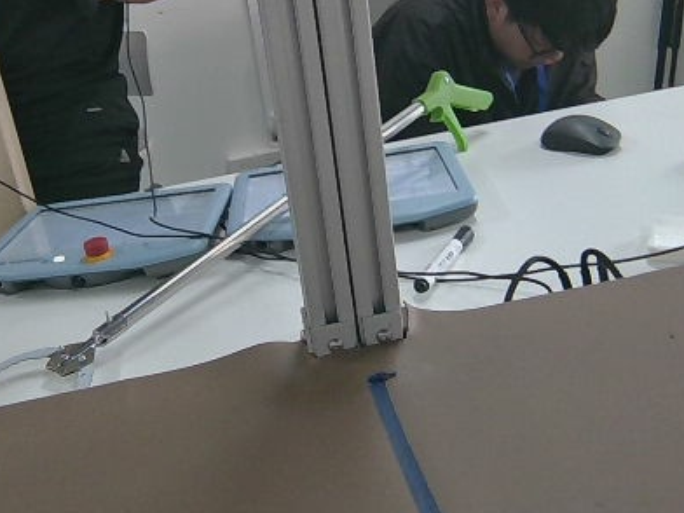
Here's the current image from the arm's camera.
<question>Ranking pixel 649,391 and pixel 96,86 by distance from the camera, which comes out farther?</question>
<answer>Pixel 96,86.</answer>
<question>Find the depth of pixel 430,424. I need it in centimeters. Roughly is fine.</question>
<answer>Roughly 48cm.</answer>
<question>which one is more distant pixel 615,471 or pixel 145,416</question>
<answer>Pixel 145,416.</answer>
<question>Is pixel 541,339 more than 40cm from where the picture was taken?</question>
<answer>Yep.</answer>
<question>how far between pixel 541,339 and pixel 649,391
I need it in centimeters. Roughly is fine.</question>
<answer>Roughly 8cm.</answer>
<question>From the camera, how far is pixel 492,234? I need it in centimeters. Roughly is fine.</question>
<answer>Roughly 92cm.</answer>
